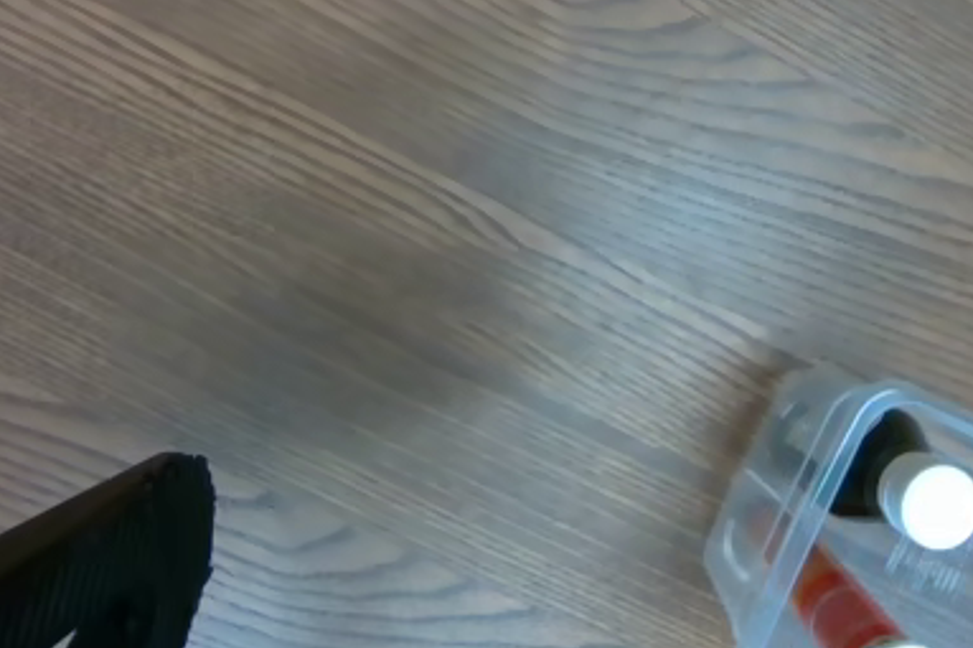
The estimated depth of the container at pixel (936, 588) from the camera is 16 inches.
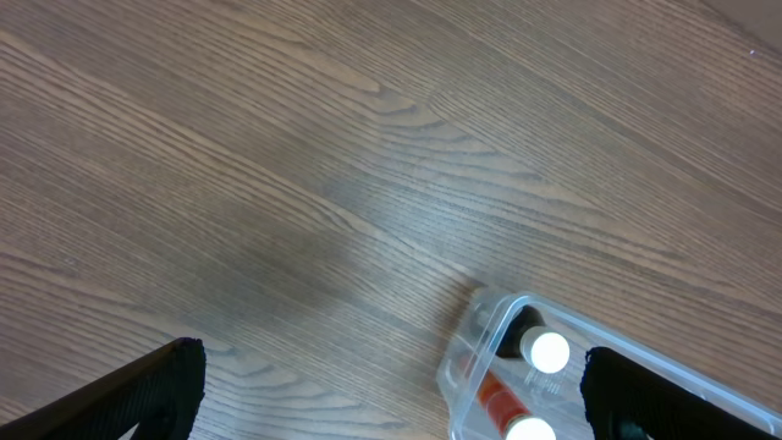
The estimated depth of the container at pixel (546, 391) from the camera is 16 inches.
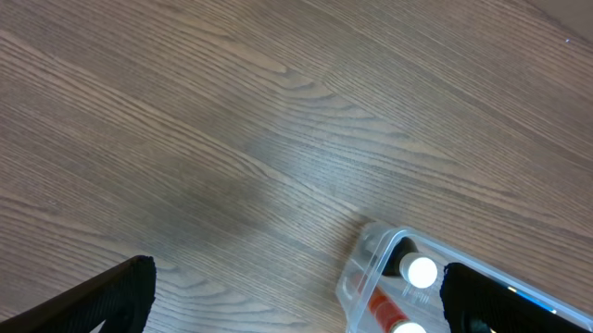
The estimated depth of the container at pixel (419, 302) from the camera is 16 inches.
